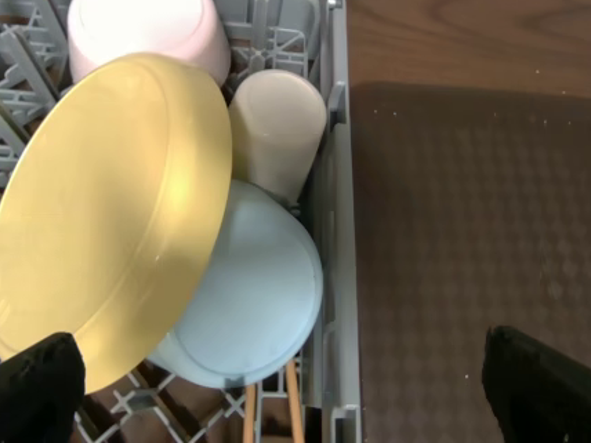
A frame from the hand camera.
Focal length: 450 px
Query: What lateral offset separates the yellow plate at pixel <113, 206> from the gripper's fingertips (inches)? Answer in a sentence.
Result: Centering the tool tip on the yellow plate at pixel <113, 206> calls for a sideways translation of 2.8 in left.
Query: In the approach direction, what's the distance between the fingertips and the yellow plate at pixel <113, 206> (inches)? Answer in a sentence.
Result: Along the tool axis, the yellow plate at pixel <113, 206> sits beyond the tool tip by 4.0 in.
